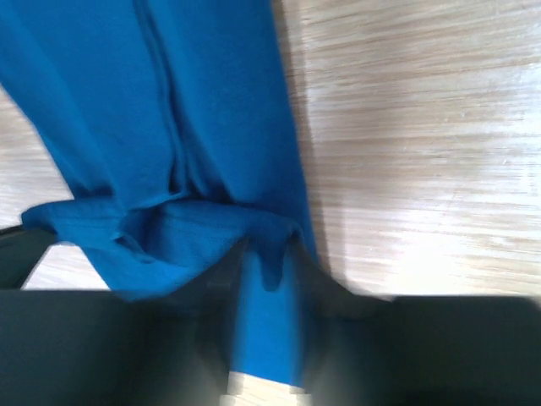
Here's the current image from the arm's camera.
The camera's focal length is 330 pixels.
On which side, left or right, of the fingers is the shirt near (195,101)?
Compared with the jaws, the shirt near (195,101) is off to the left.

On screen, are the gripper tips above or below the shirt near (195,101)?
The gripper tips appear below the shirt near (195,101) in the 2D image.

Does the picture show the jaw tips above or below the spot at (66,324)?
In the picture, the jaw tips are above the spot at (66,324).

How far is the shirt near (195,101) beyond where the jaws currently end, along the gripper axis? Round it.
The axial distance from the jaws to the shirt near (195,101) is 0.04m.

